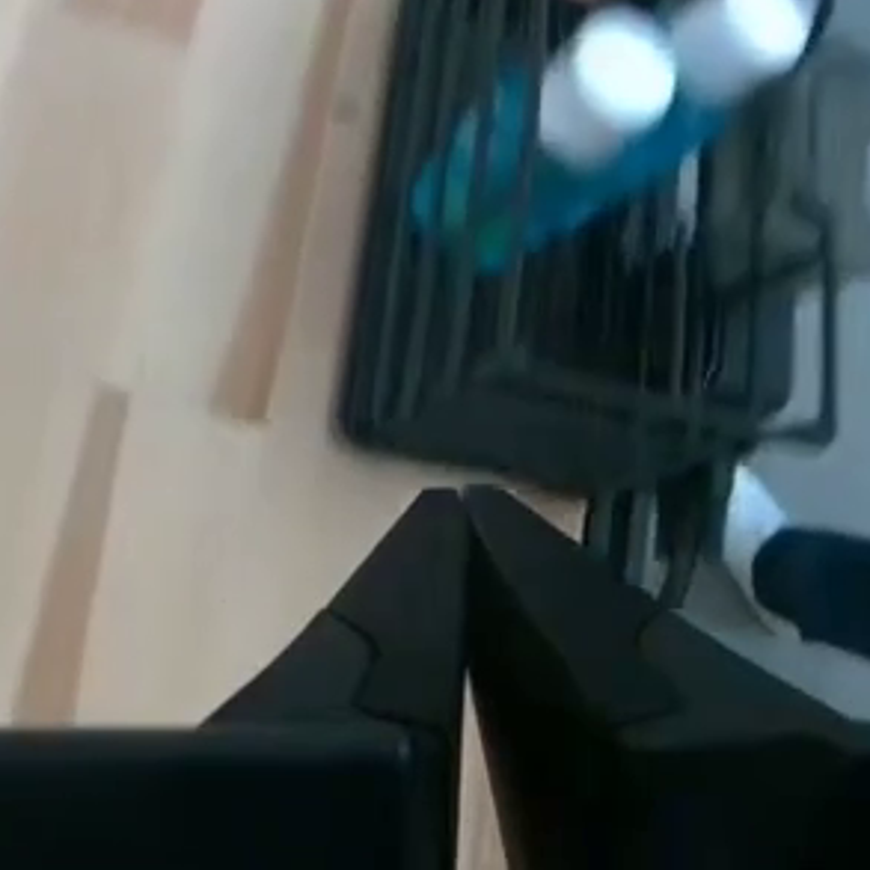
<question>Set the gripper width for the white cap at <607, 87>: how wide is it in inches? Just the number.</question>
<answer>0.9</answer>
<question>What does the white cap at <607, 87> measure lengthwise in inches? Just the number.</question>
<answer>1.3</answer>
